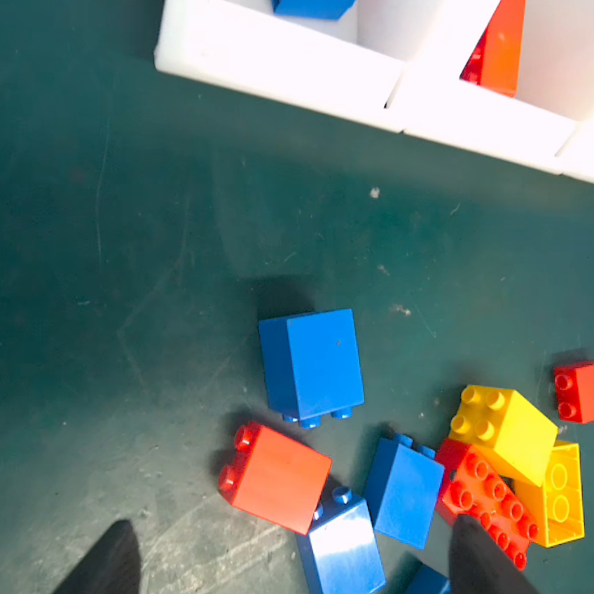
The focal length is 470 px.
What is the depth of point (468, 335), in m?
0.270
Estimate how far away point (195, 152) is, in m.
0.211
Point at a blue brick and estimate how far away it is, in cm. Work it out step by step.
Location: (340, 557)
Opposite edges: (302, 562), (375, 544)
Apparent size = sqrt((375 - 302)**2 + (562 - 544)**2) = 75 px
Actual size ~ 3.4 cm
Depth = focal length * actual size / apparent size = 470 * 3.4 / 75 = 21.3 cm
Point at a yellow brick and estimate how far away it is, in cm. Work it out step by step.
Location: (499, 423)
Opposite edges: (454, 417), (552, 446)
Apparent size = sqrt((552 - 454)**2 + (446 - 417)**2) = 102 px
Actual size ~ 5.2 cm
Depth = focal length * actual size / apparent size = 470 * 5.2 / 102 = 24.0 cm
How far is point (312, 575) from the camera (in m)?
0.208
